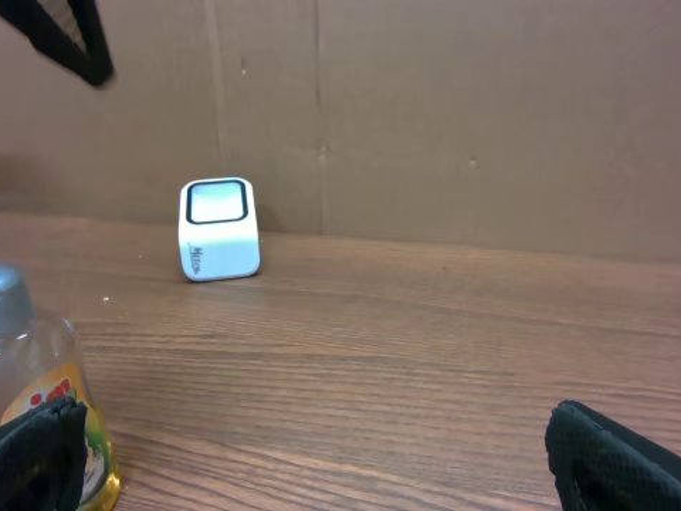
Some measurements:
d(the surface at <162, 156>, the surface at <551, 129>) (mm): 522
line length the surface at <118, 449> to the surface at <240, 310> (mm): 187
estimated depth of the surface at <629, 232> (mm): 566
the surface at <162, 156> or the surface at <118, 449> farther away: surface at <162, 156>
